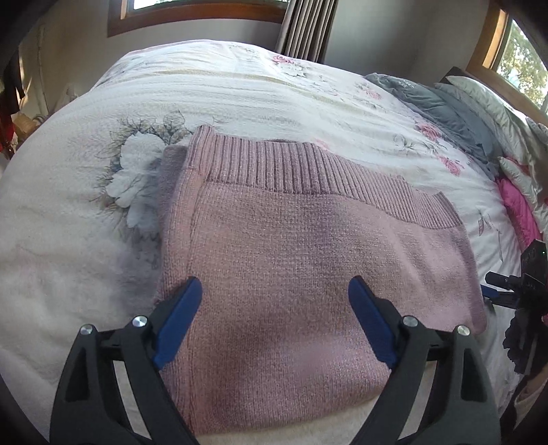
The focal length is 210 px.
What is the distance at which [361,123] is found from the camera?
1.318 ft

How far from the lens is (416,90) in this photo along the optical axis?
0.715 metres

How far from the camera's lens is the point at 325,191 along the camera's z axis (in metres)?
0.188

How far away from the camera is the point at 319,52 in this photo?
1.142 m

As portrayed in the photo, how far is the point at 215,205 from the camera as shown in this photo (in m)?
0.158

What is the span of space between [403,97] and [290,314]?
110.6 centimetres

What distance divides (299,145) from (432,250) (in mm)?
222

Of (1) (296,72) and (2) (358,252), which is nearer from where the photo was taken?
(2) (358,252)

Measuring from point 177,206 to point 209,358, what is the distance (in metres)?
0.106

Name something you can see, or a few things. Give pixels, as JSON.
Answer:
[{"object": "bed", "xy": [69, 274]}]

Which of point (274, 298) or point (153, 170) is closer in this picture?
point (274, 298)

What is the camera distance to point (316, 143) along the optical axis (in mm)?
279

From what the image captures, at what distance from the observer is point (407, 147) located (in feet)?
1.295

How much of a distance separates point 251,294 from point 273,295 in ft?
0.049

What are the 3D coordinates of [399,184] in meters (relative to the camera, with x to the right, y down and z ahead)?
(0.180, -0.059, 0.264)

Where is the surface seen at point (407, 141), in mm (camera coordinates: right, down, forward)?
(323, -206, 413)

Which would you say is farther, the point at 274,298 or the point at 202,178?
the point at 202,178

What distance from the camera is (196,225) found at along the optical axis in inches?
5.66
